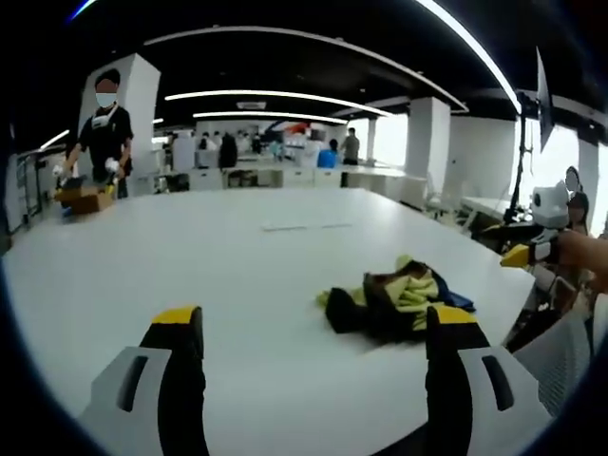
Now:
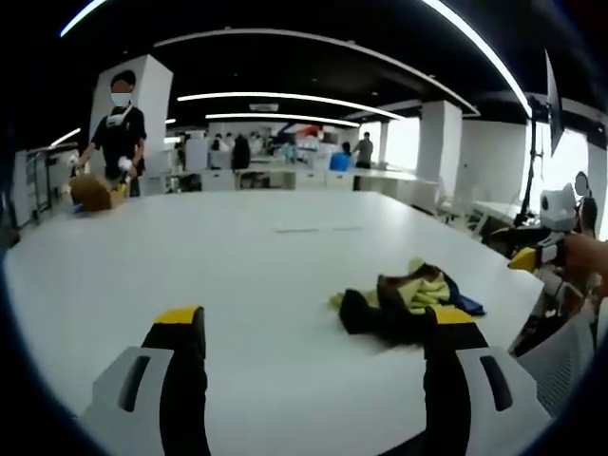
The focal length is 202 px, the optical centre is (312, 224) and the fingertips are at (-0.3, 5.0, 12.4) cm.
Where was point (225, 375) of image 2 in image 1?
[220, 374]
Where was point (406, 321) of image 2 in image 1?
[394, 319]
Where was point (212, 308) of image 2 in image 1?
[207, 307]
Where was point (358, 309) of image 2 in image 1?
[345, 307]
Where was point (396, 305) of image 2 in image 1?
[383, 303]
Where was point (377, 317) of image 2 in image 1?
[364, 315]
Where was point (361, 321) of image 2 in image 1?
[348, 320]
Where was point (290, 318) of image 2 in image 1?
[277, 318]
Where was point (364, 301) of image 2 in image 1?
[350, 299]
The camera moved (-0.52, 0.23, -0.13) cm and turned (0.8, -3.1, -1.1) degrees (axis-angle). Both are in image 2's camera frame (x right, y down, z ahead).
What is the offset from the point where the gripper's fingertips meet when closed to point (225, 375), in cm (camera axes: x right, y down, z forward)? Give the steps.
Match in image 1: (220, 374)
Lens distortion: too large to triangulate
Estimated depth ≈ 17.4 cm
Right of the camera ≈ -10.4 cm
Down from the camera ≈ 18.0 cm
Offset = (right, down, depth) - fingertips = (-10.4, 18.0, 17.4) - (-0.3, 5.0, 12.4) = (-10.1, 13.0, 5.0) cm
Between the fingers? no
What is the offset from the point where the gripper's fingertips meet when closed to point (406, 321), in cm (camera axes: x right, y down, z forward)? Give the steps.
Match in image 1: (394, 319)
Lens distortion: too large to triangulate
Estimated depth ≈ 23.9 cm
Right of the camera ≈ 13.1 cm
Down from the camera ≈ 13.6 cm
Offset = (right, down, depth) - fingertips = (13.1, 13.6, 23.9) - (-0.3, 5.0, 12.4) = (13.4, 8.6, 11.5) cm
Between the fingers? no
